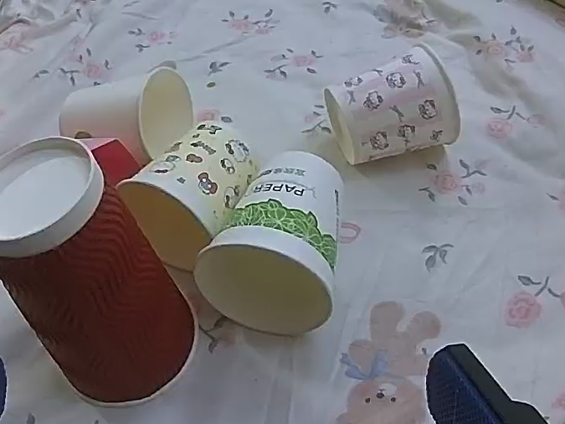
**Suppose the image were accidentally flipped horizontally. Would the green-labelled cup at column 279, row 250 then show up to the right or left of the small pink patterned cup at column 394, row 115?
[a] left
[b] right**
b

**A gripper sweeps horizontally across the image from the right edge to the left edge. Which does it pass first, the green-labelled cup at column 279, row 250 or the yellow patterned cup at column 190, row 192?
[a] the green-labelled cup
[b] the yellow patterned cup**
a

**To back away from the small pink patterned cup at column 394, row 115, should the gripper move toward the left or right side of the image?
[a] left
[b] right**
a

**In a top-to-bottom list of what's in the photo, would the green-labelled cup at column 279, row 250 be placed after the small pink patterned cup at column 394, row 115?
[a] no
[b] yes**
b

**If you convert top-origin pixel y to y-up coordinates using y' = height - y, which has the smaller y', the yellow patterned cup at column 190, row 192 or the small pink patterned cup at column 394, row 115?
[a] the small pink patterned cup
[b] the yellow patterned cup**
b

